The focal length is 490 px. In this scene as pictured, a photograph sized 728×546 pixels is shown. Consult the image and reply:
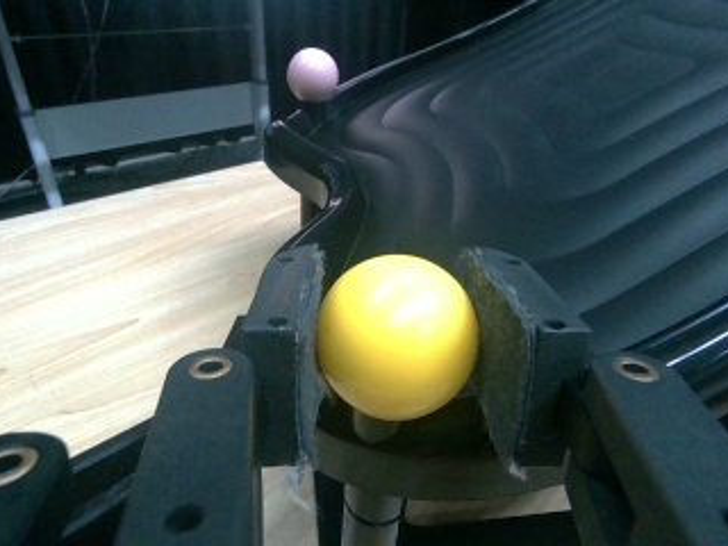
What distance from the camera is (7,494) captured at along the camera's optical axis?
5.0 centimetres

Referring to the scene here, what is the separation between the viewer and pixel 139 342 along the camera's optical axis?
0.913ft

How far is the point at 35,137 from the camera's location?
135.7 cm

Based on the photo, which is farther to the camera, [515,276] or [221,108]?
[221,108]

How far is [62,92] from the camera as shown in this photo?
162.2cm

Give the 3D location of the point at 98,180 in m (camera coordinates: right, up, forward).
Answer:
(-1.016, 0.353, 1.843)

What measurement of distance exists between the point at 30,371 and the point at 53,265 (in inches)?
4.44

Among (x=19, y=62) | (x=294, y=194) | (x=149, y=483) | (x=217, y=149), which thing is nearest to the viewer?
(x=149, y=483)

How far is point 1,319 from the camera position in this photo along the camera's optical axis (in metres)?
0.287

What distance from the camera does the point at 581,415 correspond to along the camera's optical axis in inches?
2.72

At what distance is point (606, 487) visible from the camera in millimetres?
64

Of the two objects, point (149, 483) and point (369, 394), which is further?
point (369, 394)

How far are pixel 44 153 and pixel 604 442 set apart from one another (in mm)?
1686

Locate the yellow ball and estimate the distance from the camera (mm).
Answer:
(396, 335), 83 mm

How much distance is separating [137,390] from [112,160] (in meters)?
1.989

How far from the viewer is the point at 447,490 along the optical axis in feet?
0.329

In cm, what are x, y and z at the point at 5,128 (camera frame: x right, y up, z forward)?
(-122.0, 49.2, 161.9)

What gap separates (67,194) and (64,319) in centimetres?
173.8
